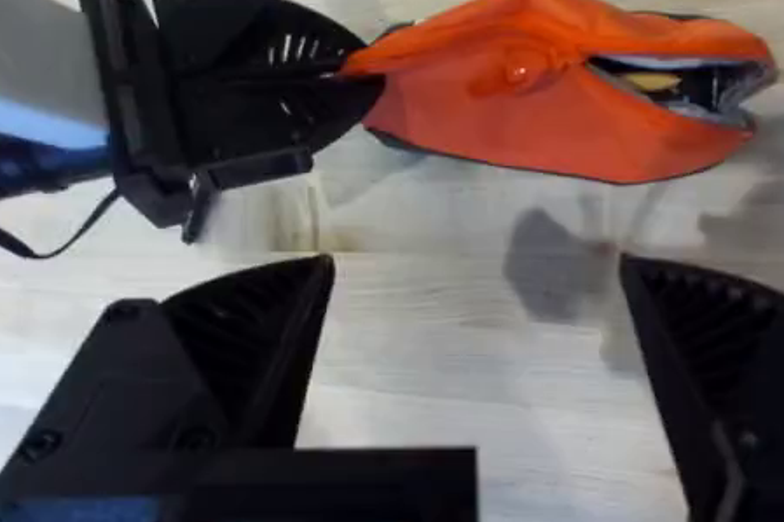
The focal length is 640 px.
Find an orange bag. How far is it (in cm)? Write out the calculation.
Position in the image: (550, 82)
Opposite edges: (374, 44), (749, 119)
Apparent size = √((749 - 374)² + (119 - 44)²) = 382 px
Real size ≈ 18.7 cm
Distance = focal length × real size / apparent size = 640 × 18.7 / 382 = 31.3 cm
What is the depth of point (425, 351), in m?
0.409
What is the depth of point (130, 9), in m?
0.279
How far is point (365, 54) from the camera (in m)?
0.315
